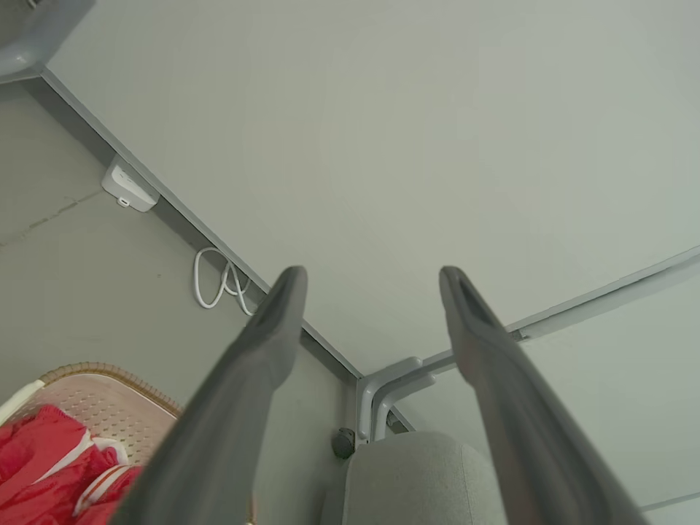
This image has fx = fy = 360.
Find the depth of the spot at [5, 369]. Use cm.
45.4 centimetres
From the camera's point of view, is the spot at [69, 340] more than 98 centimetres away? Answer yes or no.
No
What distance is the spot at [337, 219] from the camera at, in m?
0.703 metres
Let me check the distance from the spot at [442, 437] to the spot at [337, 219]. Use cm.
46.2 centimetres
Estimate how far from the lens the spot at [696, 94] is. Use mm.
501 millimetres
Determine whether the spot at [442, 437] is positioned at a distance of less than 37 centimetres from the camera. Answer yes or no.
No
